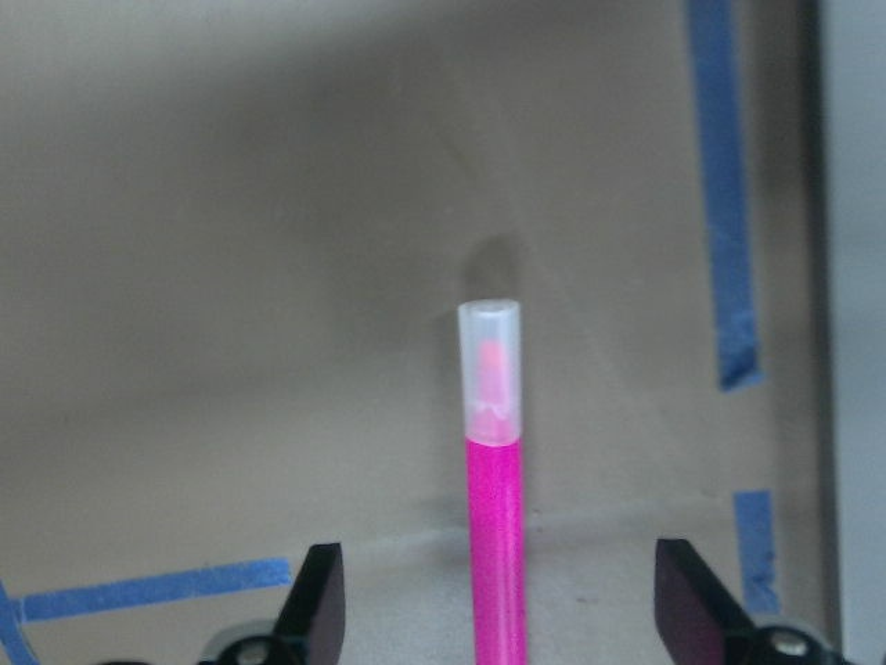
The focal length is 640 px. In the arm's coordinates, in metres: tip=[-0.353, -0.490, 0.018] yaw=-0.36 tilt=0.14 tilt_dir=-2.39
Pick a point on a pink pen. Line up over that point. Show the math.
Pink pen: at (487, 322)
Spot straight below the gripper: (496, 527)
Gap right in the picture: about -0.002 m
Gap up in the picture: about 0.059 m
Picture right, in the arm's axes = (cos(yaw), sin(yaw)) = (cos(-0.36), sin(-0.36)) = (0.936, -0.352)
Picture up, in the arm's axes = (-sin(yaw), cos(yaw)) = (0.352, 0.936)
Move = gap right * picture right + gap up * picture up = -0.002 * (0.936, -0.352) + 0.059 * (0.352, 0.936) = (0.019, 0.056) m
Target = tip + move = (-0.353, -0.490) + (0.019, 0.056) = (-0.334, -0.434) m
Distance to move = sqrt(0.019^2 + 0.056^2) = 0.059 m
Already lined up (within 0.02 m)? 0.059 >= 0.02, so no
